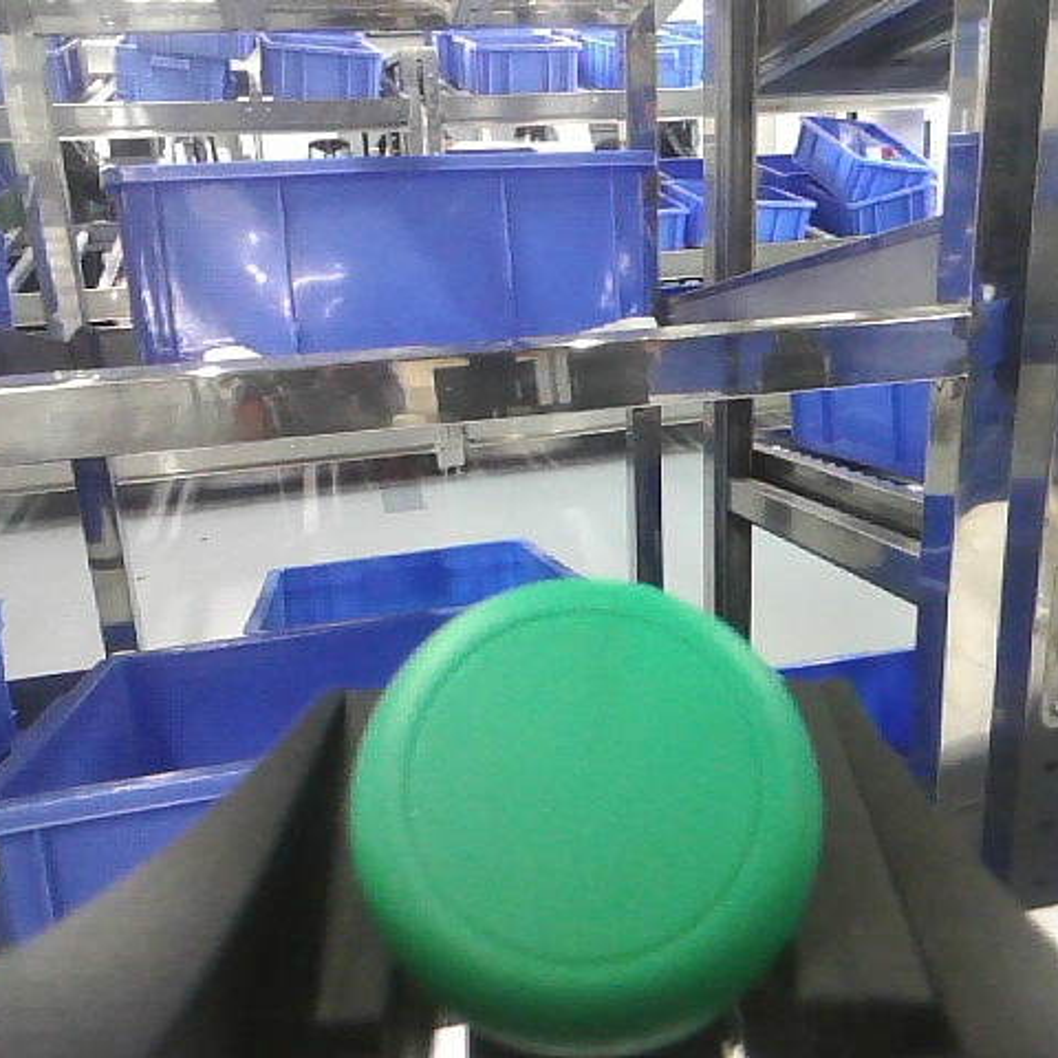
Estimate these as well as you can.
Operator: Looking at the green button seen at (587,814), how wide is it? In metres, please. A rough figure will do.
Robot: I'd estimate 0.04 m.
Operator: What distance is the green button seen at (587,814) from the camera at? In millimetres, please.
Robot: It's 81 mm away.
